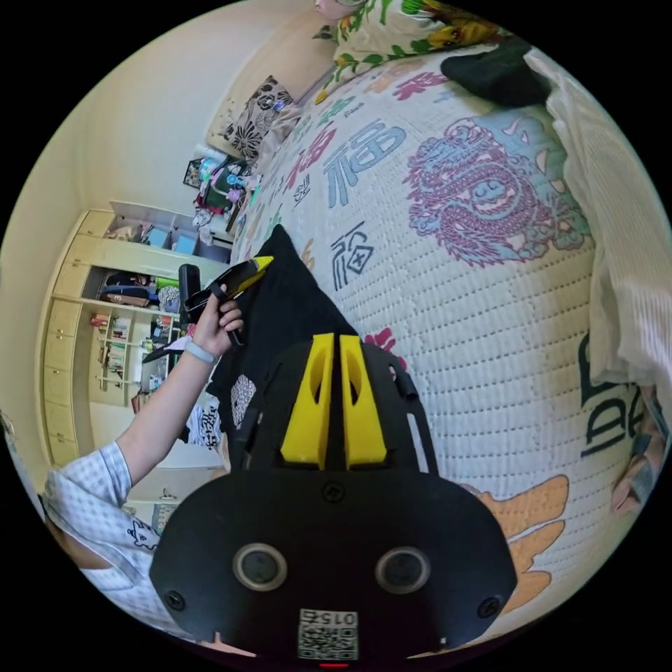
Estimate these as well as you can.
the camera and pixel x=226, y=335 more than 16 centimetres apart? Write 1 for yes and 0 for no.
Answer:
1
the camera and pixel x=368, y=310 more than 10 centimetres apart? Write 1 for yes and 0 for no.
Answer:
1
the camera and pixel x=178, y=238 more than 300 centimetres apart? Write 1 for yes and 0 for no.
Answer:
0
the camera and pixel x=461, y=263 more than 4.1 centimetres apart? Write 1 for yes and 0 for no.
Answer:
1
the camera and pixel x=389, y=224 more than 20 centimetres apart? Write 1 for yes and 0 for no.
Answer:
0
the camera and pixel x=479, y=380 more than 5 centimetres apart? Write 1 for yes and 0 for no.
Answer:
1
